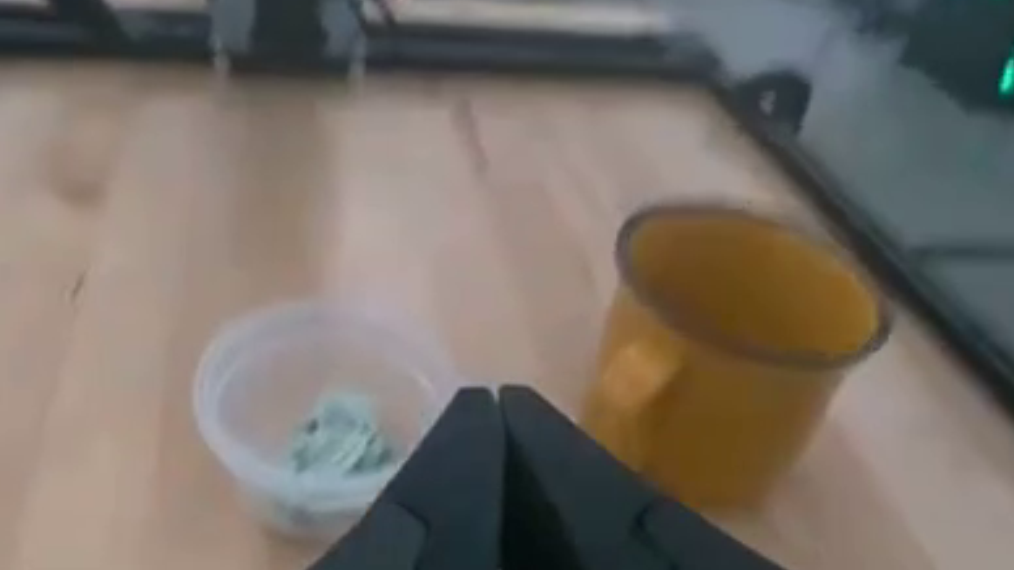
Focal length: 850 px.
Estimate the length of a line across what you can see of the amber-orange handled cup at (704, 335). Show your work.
Physical size ≈ 10.0 cm
Edge pixels: (620, 274), (820, 421)
Size in the image = √((820 - 620)² + (421 - 274)²) = 248 px
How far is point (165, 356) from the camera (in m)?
0.411
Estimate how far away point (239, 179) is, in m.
0.550
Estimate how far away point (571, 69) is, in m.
0.728
